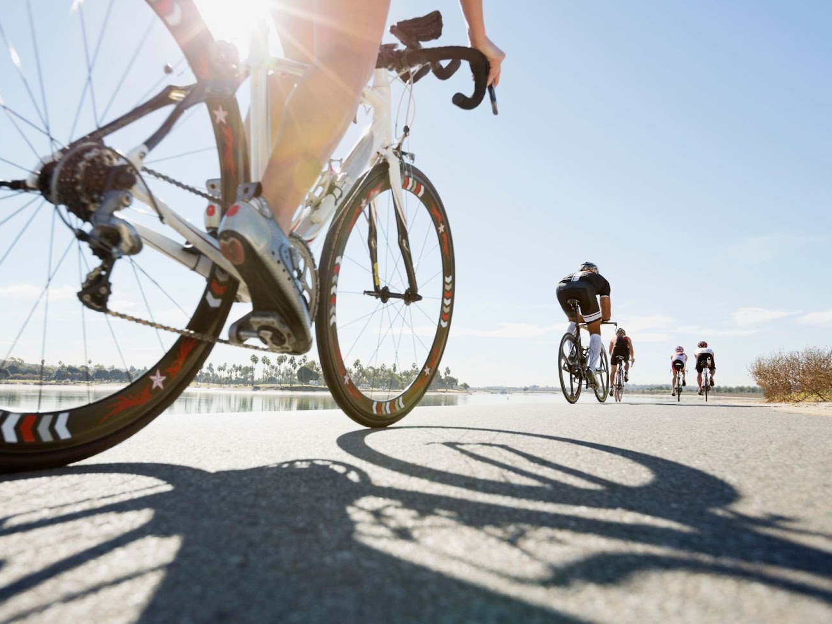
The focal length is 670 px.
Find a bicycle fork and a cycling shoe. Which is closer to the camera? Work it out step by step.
Bicycle fork: at (400, 238), depth: about 163.3 cm
Cycling shoe: at (265, 278), depth: about 91.2 cm
Compare the depths: 91.2 < 163.3
Closer: cycling shoe
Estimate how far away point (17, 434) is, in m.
0.830
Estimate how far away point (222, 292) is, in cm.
103.5
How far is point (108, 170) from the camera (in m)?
0.878
